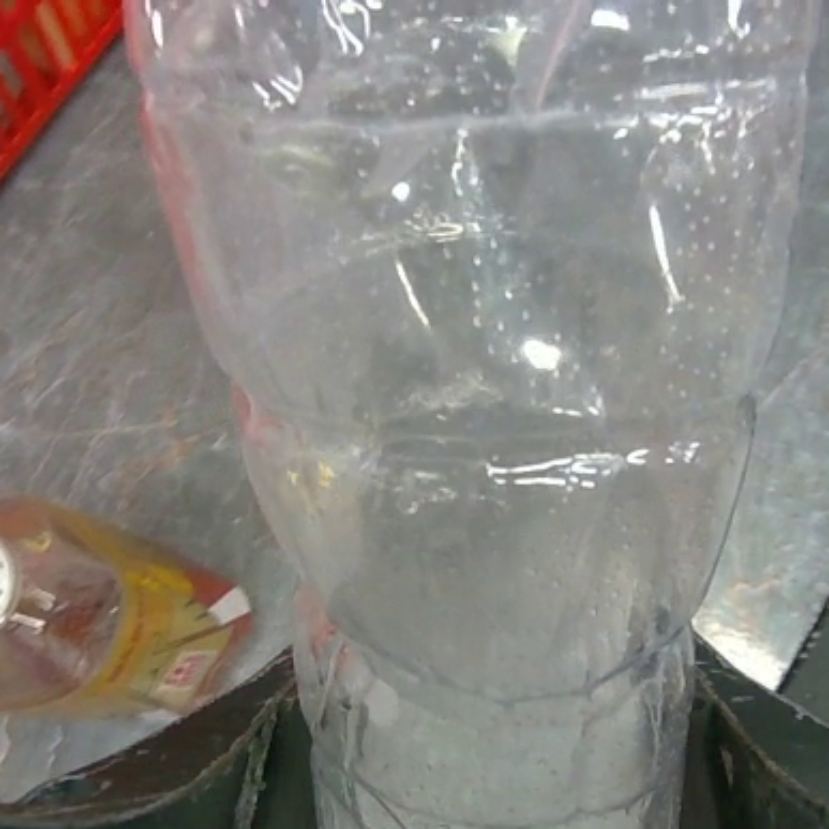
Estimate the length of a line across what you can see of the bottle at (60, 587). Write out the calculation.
Real size ~ 6.0 cm
Edge pixels: (8, 712), (89, 519)
Size in pixels = sqrt((89 - 8)**2 + (712 - 519)**2) = 209 px
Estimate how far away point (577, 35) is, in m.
0.11
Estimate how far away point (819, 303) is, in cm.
43.2
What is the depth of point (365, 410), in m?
0.13
